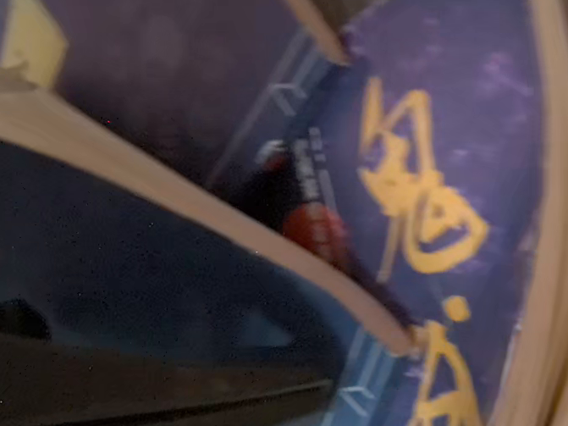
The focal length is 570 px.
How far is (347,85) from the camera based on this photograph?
146mm

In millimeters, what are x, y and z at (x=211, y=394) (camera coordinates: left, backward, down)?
(15, -127, 37)

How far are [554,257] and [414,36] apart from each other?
5.7cm

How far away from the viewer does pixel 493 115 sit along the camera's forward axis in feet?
0.375

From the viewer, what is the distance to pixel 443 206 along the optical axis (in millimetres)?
123

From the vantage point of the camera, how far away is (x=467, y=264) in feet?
0.381

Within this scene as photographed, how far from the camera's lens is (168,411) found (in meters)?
0.124

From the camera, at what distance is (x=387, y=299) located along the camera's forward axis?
13.5cm

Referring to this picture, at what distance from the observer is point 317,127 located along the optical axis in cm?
15.3

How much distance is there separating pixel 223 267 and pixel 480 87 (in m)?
0.075

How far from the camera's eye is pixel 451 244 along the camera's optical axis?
4.73 inches

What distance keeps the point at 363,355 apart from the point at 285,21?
0.263ft

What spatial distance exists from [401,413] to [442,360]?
0.018m

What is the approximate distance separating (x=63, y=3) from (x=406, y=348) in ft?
0.473

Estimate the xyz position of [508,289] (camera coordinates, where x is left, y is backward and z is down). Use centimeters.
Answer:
(-4.5, -10.7, 1.4)

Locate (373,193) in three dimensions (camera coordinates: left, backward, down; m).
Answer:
(-0.023, -0.138, -0.004)

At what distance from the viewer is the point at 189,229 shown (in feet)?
0.494
